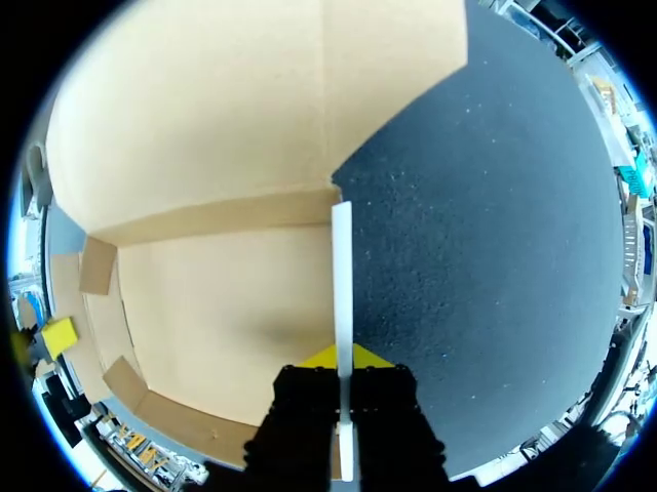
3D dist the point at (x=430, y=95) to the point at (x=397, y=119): 36 millimeters.
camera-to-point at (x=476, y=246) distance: 106 millimeters.
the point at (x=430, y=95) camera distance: 100 millimeters.
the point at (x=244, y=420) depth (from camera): 109 millimeters.
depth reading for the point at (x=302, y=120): 100 millimeters.
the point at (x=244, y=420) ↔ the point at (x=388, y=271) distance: 141 millimeters.
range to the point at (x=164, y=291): 105 millimeters.
